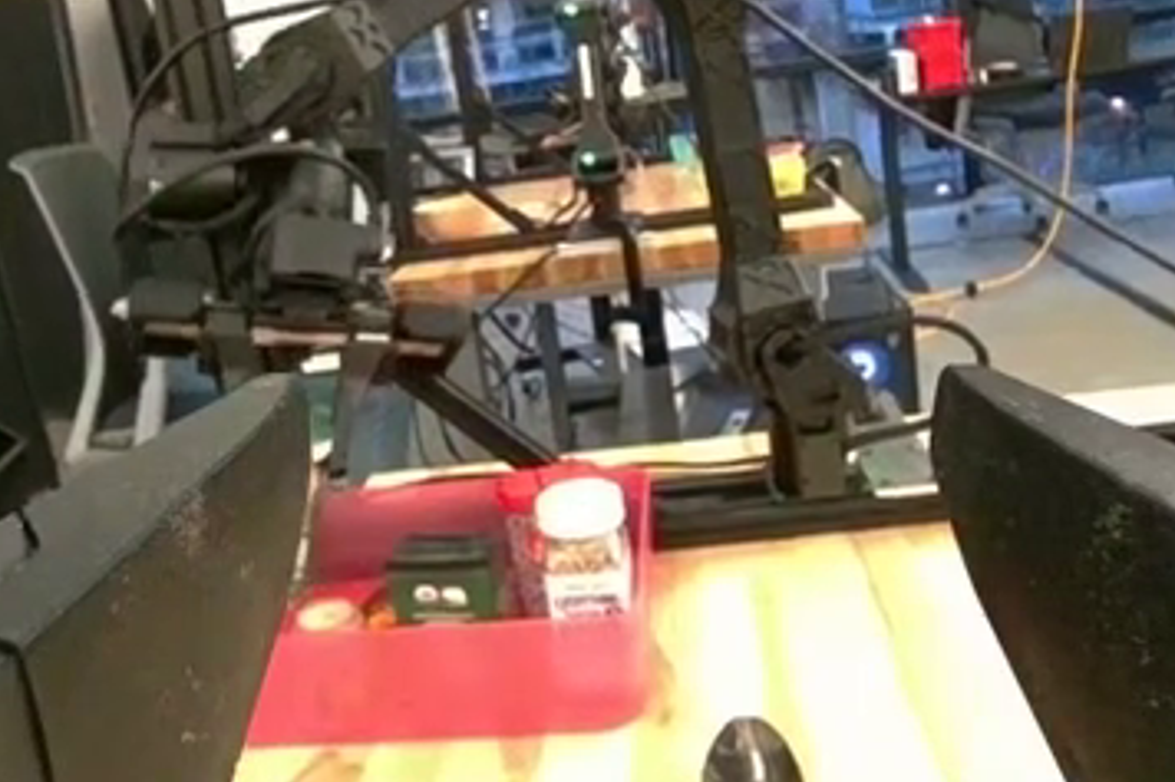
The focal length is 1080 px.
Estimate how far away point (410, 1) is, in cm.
65.0
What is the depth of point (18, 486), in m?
0.728
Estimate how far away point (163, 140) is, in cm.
65.9
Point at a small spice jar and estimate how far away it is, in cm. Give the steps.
Pixel: (585, 539)
Edge pixels: (577, 479), (589, 614)
Size in the image = sqrt((589 - 577)^2 + (614 - 479)^2) = 136 px
Actual size ≈ 6.8 cm
Depth = focal length * actual size / size in the image = 1080 * 6.8 / 136 = 54.0 cm
